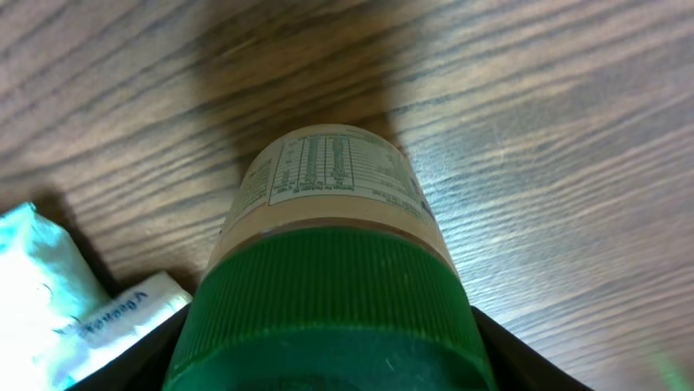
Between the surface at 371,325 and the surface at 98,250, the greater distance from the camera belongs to the surface at 98,250.
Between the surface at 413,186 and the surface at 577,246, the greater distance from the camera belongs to the surface at 577,246.
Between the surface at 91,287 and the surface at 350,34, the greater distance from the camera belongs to the surface at 91,287.
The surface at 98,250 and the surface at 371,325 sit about 14 centimeters from each other.
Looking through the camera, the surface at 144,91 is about 11 centimeters away.
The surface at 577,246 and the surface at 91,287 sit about 21 centimeters from each other.
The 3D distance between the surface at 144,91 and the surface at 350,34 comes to 7 centimeters.
